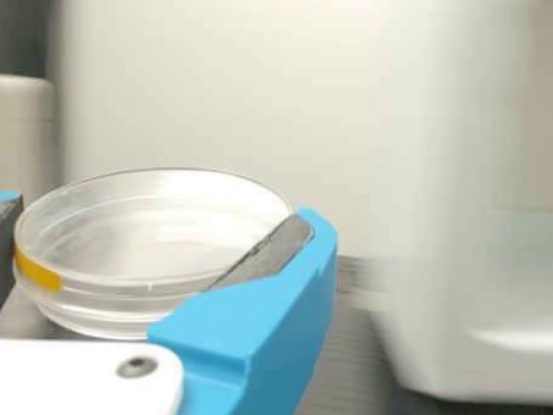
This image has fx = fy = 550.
- What depth does the camera see the spot at (495, 342) at? Give it in cm. Leave out the unit.
= 30.5
- Estimate the distance from the camera to the spot at (541, 167). Give it in cm. Leave out the unit.
= 55.6
- depth from camera for the spot at (546, 353)
Give it in cm. Leave out the unit.
= 30.1
- What distance is the spot at (515, 51) from the camera at? Give it in cm. Leave out the unit.
= 53.8
- Give me the range from the camera to the spot at (519, 147). Give it in cm. Leave out the unit.
= 55.5
